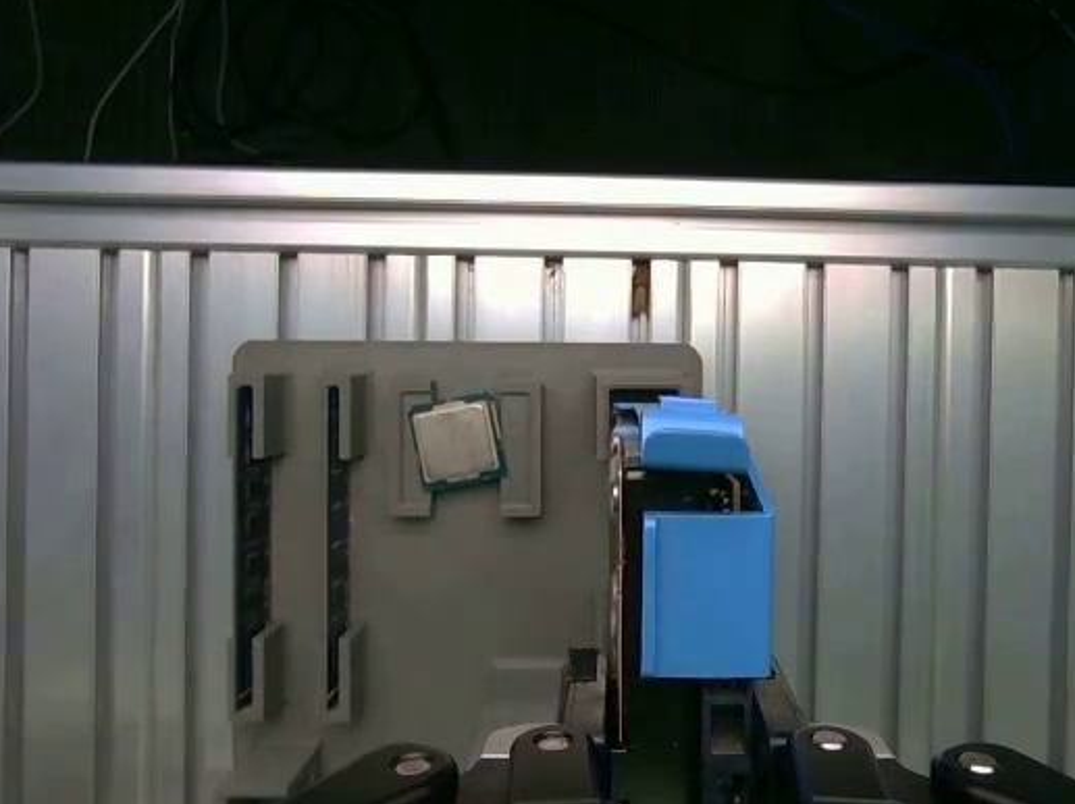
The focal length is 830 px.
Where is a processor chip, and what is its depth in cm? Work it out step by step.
Location: (456, 433)
Endpoints: (451, 402), (464, 484)
Size in the image = sqrt((464 - 451)^2 + (484 - 402)^2) = 83 px
True size: about 3.6 cm
Depth = focal length * true size / size in the image = 830 * 3.6 / 83 = 36.0 cm
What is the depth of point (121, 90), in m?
1.186
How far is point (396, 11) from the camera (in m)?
1.189
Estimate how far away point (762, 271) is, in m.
0.378
